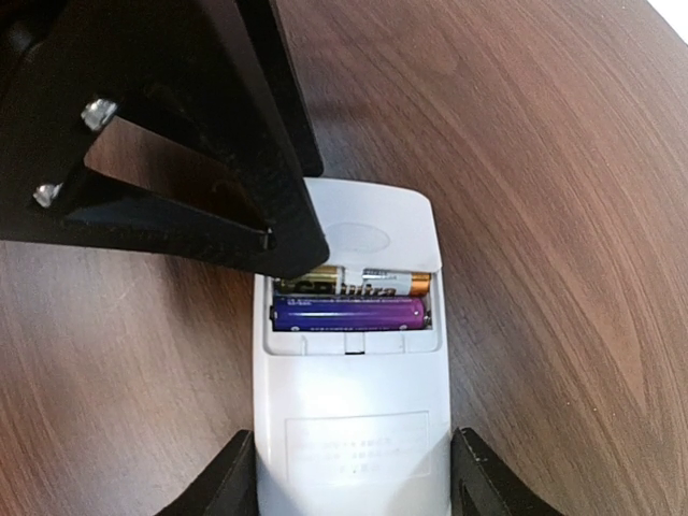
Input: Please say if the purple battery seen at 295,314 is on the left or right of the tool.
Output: left
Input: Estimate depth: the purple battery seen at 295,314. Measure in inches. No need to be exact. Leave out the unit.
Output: 4
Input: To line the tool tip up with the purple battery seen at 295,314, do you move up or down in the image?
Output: up
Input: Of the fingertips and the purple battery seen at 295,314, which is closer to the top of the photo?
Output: the purple battery seen at 295,314
